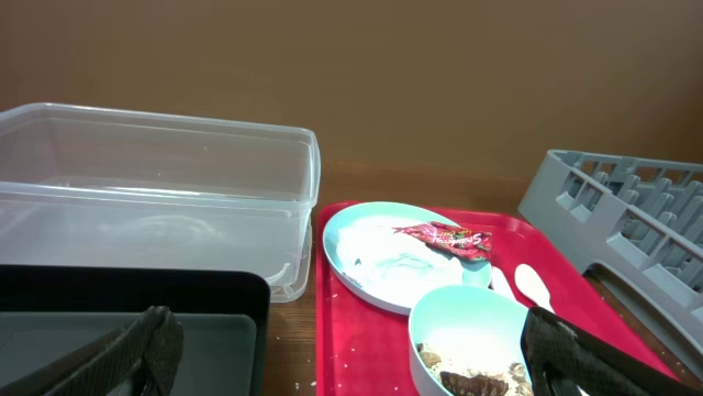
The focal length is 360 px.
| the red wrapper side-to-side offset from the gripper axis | 5.2in to the right. |
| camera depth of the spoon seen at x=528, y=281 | 15.2in. |
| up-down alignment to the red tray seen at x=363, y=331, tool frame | 6.5in down. |
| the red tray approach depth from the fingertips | 6.1in. |
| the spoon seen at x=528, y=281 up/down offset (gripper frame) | 7.0in down. |
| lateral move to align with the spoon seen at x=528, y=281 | 7.6in to the right. |
